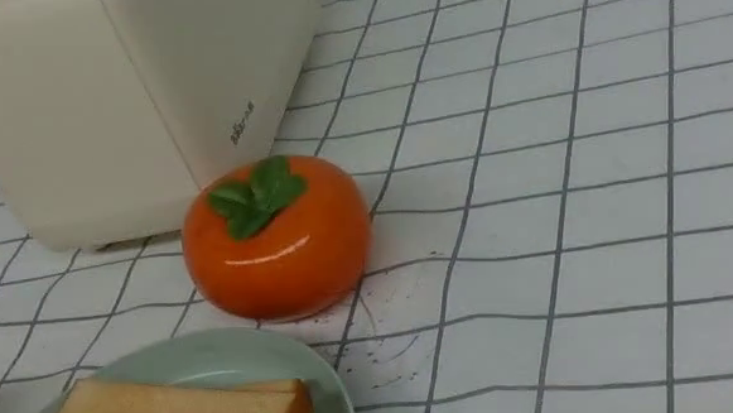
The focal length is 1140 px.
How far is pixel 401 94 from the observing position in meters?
0.659

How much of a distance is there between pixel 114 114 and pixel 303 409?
181 mm

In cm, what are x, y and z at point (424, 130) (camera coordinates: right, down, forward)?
(3.2, -4.1, 62.1)

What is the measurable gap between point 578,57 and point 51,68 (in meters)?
0.275

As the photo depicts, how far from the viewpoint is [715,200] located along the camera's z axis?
0.491m

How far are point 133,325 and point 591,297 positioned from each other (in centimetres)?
23.8

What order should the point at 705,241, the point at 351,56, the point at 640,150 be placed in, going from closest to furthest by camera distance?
the point at 705,241, the point at 640,150, the point at 351,56

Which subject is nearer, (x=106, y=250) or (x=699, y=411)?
(x=699, y=411)

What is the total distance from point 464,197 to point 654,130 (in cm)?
9.5

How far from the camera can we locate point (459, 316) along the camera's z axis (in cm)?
49.3

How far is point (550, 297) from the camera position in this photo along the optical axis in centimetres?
48.3

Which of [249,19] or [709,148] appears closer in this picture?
[709,148]

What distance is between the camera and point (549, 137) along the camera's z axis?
22.45 inches

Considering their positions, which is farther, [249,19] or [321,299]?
[249,19]

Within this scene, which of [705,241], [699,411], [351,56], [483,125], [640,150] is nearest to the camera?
[699,411]

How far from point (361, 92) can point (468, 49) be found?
0.222ft

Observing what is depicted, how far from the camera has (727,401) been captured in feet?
1.335

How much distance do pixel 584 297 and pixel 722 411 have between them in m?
0.086

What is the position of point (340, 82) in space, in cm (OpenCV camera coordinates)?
(-1.6, -7.6, 69.8)

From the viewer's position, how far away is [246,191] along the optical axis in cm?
52.5

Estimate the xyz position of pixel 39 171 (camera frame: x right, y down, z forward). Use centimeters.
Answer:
(-16.4, -1.8, 57.5)

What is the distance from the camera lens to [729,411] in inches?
15.89

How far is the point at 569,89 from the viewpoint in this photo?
1.963 feet
